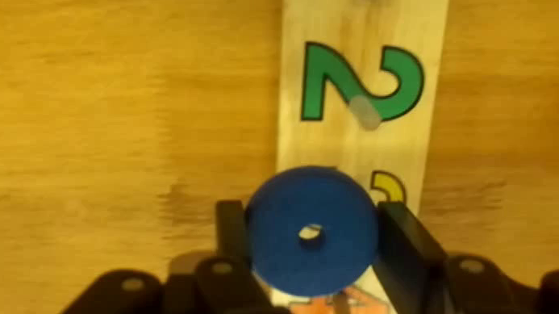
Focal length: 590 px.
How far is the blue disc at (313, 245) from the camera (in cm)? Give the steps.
Real size ~ 3.8 cm
Edge pixels: (313, 166), (313, 298)
Size in the image = 298 - 166 = 132 px
Depth = focal length * real size / size in the image = 590 * 3.8 / 132 = 17.0 cm
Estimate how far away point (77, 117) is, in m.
0.228
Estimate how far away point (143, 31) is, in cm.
21.4
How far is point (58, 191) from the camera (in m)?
0.241
